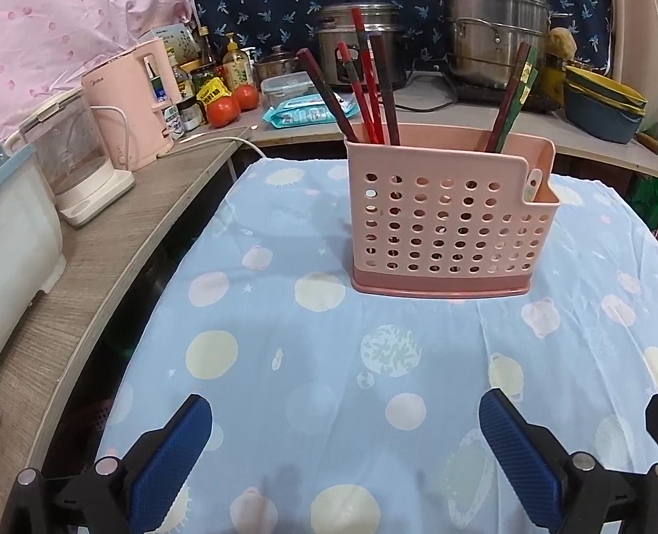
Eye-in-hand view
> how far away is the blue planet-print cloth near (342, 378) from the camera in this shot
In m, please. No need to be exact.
approximately 0.25 meters
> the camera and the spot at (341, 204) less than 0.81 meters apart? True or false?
true
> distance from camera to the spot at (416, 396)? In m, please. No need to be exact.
approximately 0.24 meters
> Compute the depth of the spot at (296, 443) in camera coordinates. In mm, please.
approximately 219 millimeters
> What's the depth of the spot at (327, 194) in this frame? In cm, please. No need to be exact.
approximately 45 centimeters
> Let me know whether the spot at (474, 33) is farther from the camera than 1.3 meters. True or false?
false
